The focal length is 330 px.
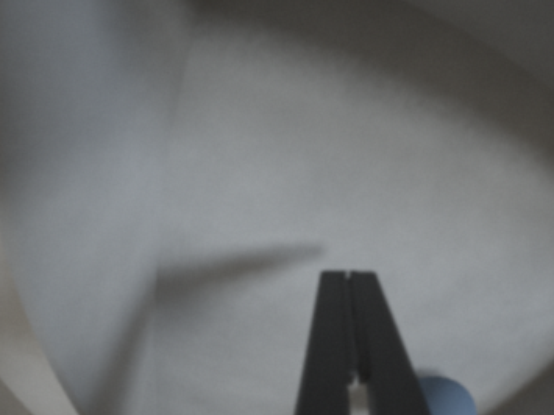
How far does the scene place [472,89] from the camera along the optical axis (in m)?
0.070

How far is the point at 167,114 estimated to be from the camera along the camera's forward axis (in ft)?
0.249

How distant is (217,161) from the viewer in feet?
0.289

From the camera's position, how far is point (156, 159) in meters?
0.079

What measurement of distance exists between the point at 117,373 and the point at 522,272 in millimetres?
143

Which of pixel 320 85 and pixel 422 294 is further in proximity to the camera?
pixel 422 294

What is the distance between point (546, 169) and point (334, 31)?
2.99 inches

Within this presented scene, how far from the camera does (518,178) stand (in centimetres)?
8.1

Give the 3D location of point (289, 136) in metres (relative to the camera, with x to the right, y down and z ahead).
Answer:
(0.003, -0.018, 0.083)

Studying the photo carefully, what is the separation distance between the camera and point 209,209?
96 millimetres

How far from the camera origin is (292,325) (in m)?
0.120

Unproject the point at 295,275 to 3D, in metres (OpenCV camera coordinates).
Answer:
(0.006, 0.022, 0.107)

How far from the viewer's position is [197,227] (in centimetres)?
10.0

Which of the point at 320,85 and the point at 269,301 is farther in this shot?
the point at 269,301

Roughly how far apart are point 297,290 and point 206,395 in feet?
0.333

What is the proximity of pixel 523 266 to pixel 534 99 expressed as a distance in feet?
0.207
